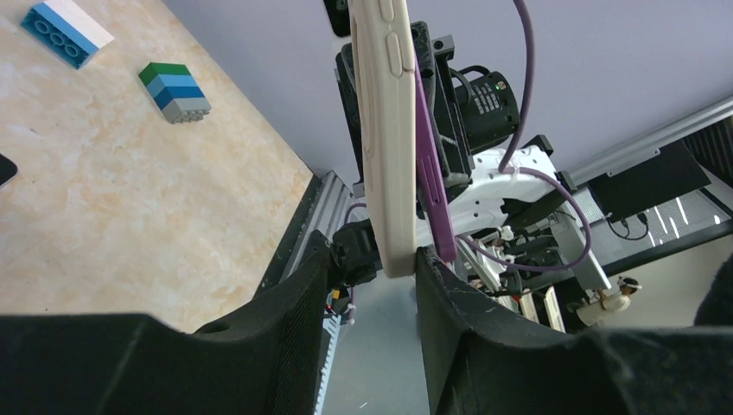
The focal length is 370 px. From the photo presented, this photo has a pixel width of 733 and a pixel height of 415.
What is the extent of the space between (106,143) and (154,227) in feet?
0.38

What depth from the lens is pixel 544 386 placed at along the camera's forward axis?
45 millimetres

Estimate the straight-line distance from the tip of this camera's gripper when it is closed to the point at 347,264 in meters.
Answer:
0.37

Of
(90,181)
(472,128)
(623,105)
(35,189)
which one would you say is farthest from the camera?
(623,105)

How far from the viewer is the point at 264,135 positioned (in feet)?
2.35

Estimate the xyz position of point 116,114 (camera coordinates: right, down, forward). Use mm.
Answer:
(-322, -117, 464)

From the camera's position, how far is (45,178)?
0.36 m

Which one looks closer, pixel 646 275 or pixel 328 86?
pixel 328 86

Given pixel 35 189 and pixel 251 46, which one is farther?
pixel 251 46

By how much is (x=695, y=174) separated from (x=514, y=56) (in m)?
0.51

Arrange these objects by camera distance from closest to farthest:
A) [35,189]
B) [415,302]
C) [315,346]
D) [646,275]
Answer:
[315,346], [35,189], [415,302], [646,275]

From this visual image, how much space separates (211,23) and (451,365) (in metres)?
0.79

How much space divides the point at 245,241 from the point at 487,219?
0.35 m

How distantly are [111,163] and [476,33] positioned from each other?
612 millimetres

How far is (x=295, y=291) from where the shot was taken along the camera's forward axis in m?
0.10

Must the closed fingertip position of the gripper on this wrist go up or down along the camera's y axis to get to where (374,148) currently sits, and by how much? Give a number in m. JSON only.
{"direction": "up", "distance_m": 0.040}

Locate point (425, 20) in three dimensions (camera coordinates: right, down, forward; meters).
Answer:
(0.096, -0.338, 0.671)

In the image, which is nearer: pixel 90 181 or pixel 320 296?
pixel 320 296

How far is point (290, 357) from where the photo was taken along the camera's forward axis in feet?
0.23

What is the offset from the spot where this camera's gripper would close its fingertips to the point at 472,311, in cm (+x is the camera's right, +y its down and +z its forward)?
(2.2, 0.4, -6.5)

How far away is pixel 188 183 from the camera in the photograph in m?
0.51

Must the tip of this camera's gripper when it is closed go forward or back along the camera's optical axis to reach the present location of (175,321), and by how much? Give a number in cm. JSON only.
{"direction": "forward", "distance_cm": 25.8}

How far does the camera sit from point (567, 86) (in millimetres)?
711

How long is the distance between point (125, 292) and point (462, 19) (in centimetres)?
65.8

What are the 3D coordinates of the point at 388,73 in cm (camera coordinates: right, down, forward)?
(0.5, -3.9, 10.9)

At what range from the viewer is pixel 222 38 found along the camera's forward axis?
0.71 metres

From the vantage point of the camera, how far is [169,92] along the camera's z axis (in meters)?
0.52
